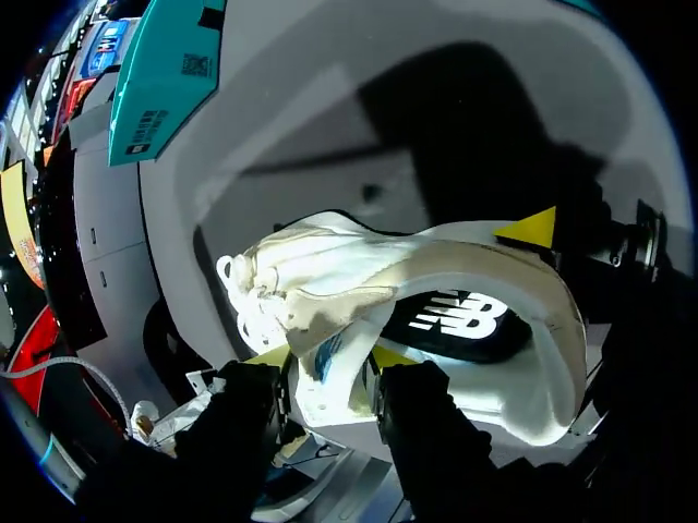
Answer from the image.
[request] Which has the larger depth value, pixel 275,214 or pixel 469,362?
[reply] The more distant is pixel 275,214.
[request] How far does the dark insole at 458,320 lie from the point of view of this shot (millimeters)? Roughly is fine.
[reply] Somewhere near 121 millimeters.
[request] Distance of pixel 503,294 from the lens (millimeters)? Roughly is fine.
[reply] It's about 72 millimeters away.
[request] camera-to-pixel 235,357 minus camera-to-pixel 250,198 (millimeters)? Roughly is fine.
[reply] It's 181 millimeters farther away.
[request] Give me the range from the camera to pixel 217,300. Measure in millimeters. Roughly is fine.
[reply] Close to 372 millimeters.
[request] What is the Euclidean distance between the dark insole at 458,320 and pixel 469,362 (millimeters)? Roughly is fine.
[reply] Around 28 millimeters.
